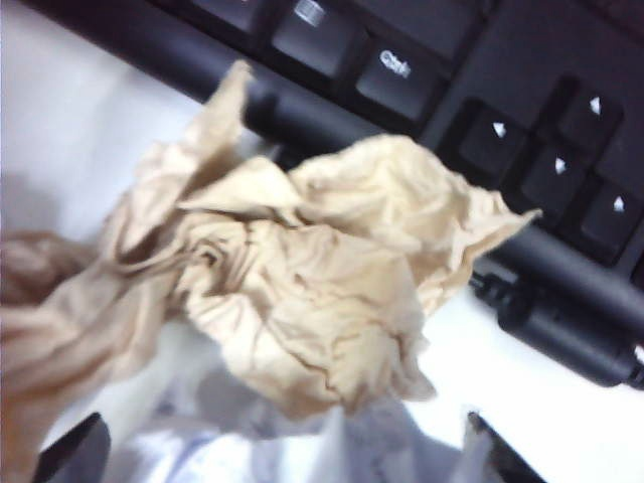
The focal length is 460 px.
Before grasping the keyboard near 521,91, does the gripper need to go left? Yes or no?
no
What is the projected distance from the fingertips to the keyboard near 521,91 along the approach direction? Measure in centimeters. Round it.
6
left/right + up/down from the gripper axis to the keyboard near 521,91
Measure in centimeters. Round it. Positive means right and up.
6, 5
